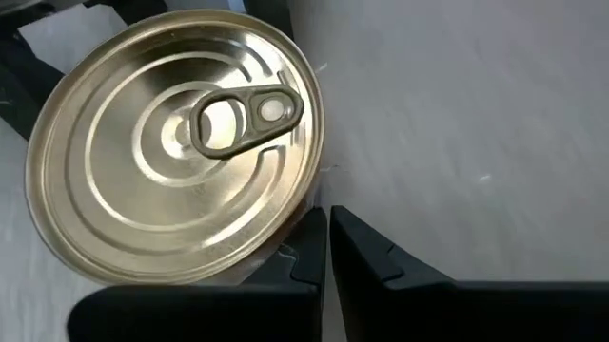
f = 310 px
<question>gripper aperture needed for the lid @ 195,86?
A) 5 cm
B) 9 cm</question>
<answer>B</answer>
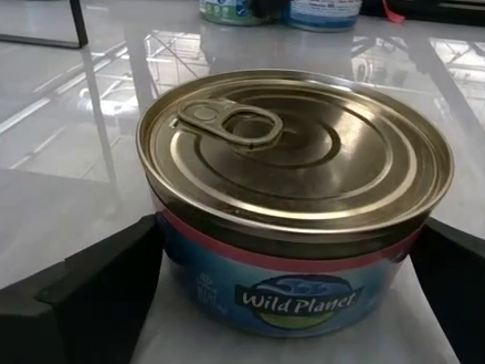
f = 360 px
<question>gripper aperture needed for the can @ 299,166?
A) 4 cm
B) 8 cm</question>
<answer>B</answer>
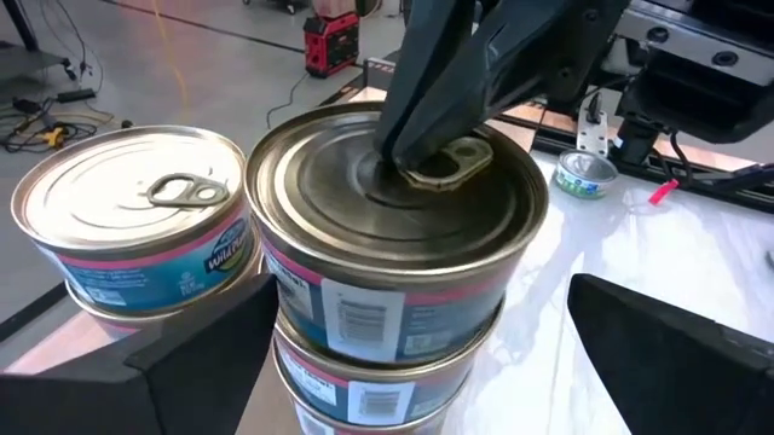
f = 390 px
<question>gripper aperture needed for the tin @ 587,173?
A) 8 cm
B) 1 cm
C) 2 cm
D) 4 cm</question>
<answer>A</answer>
